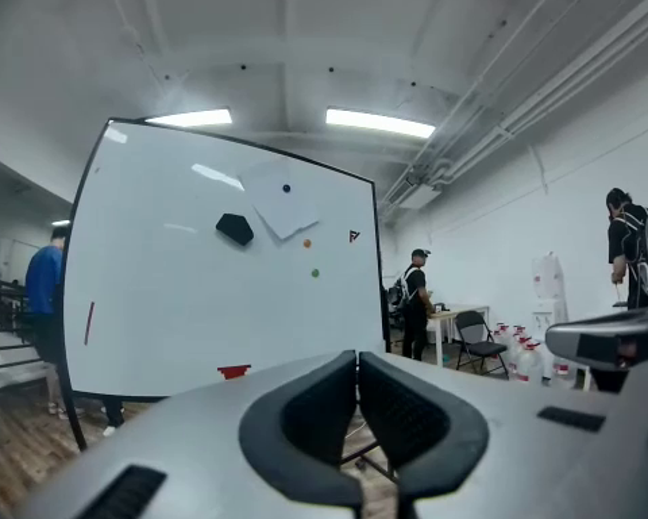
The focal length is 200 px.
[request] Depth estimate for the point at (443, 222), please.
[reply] Maybe 3.70 metres.
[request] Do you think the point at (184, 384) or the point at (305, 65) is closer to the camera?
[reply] The point at (184, 384) is closest.
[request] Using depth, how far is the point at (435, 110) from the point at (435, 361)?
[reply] I'd say 3.87 metres.
